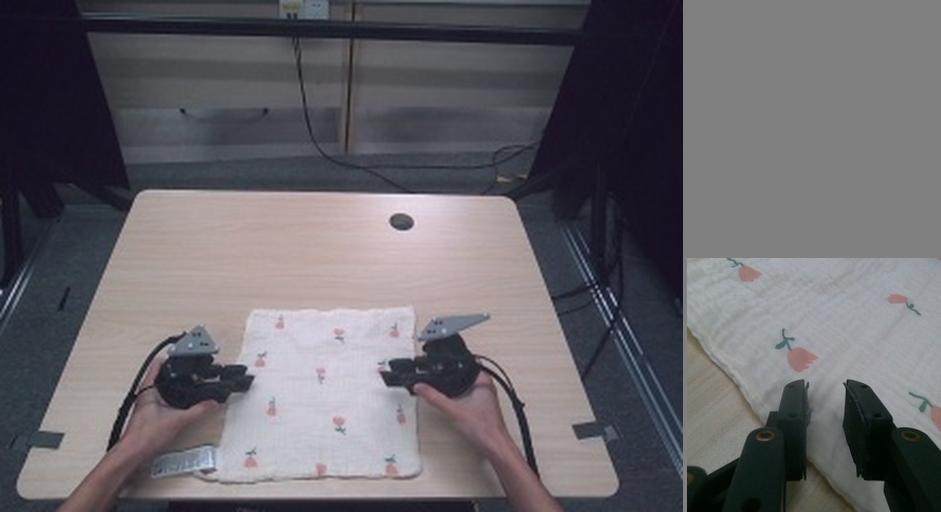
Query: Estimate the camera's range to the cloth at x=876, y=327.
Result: Around 16.1 centimeters.
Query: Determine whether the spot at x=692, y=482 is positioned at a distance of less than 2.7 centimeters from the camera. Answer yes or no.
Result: No.
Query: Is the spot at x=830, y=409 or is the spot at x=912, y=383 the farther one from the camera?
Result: The spot at x=912, y=383.
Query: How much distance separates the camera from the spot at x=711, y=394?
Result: Around 11.0 centimeters.
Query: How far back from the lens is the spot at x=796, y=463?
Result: Around 7.3 centimeters.
